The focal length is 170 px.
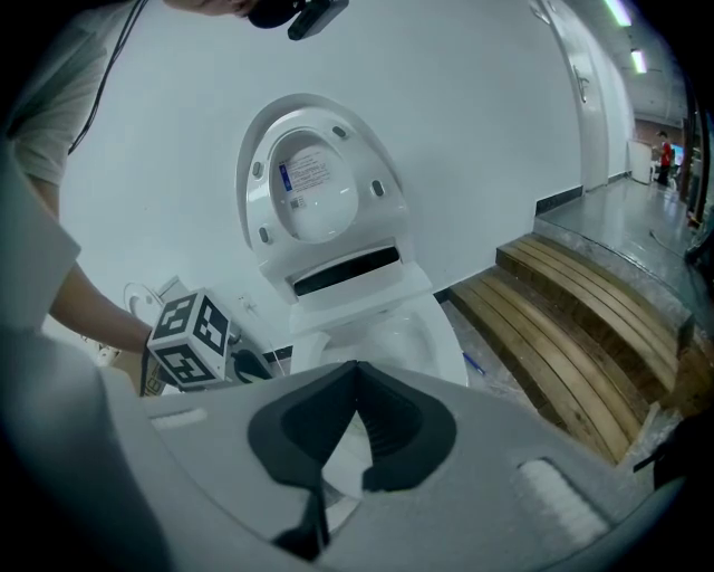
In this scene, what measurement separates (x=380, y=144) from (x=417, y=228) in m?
0.369

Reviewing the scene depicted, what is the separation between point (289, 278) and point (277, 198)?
8.43 inches

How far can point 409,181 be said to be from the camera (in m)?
0.541

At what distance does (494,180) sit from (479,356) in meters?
0.758

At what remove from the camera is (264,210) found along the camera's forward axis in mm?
367

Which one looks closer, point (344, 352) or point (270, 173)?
point (270, 173)

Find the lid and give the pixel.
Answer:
(318, 184)

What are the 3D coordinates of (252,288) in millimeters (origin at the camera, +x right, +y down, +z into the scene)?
(-443, 32, 653)

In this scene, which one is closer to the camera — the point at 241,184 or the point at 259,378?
the point at 259,378

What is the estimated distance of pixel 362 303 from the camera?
43.2cm

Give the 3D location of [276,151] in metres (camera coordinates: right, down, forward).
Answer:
(-0.209, -0.335, 0.349)

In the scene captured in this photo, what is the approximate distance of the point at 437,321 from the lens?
348mm

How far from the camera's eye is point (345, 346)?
507 mm

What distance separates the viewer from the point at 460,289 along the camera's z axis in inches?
29.89

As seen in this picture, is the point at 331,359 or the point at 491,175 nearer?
the point at 331,359

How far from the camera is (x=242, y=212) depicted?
1.209 feet

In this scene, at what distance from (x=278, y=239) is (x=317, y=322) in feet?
0.764

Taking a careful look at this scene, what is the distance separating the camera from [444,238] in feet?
2.202
